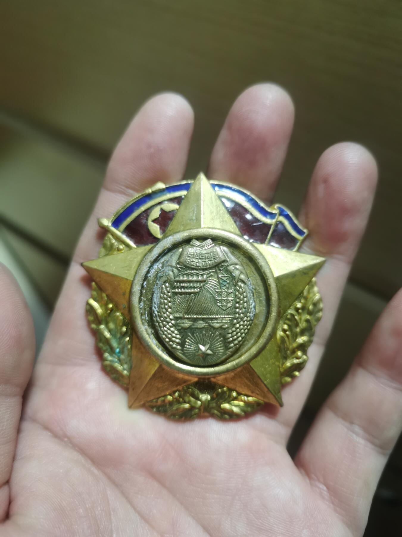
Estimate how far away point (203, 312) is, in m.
0.097
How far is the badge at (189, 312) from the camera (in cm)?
9.8
